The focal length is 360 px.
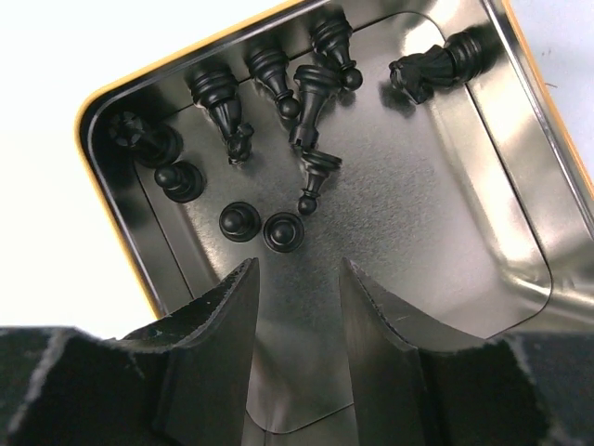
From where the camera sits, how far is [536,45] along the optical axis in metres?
0.202

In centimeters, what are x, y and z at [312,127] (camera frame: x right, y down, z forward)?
(0.6, -4.8, 17.9)

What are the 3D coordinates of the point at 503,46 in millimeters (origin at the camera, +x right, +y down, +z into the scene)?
(87, -77, 154)

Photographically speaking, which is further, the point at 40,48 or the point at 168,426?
the point at 40,48

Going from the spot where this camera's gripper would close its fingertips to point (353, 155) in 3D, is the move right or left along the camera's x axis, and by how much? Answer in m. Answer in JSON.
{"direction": "right", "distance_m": 0.029}

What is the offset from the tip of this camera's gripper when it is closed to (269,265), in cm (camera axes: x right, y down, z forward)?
(-1.6, 0.4, 4.4)

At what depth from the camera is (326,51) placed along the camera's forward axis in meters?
0.178

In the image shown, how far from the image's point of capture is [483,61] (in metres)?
0.173

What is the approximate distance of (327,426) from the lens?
18.2 centimetres

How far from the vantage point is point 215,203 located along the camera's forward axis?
0.632ft

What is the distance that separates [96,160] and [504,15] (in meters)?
0.175

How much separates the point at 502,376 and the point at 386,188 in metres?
0.165

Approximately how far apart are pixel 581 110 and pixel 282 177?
17.3 centimetres

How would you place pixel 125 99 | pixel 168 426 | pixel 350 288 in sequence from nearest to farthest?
pixel 168 426 → pixel 350 288 → pixel 125 99

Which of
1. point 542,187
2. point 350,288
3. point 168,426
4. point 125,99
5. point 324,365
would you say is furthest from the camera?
point 324,365

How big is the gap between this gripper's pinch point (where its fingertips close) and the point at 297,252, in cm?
4.4

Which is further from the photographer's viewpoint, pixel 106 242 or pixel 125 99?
pixel 106 242

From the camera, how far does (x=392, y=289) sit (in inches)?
7.63

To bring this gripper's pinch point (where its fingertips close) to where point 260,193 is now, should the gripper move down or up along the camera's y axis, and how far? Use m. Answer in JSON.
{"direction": "up", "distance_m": 0.034}

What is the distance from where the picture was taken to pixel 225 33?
14.1 centimetres

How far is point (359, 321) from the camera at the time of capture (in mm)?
99

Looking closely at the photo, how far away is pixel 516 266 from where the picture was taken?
0.641ft

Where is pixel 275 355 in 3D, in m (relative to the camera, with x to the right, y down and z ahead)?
(-0.014, 0.069, 0.193)

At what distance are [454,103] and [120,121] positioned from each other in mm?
167

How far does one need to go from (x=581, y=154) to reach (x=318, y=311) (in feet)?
0.564

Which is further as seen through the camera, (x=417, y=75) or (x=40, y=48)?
(x=40, y=48)

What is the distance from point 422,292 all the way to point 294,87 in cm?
12.8
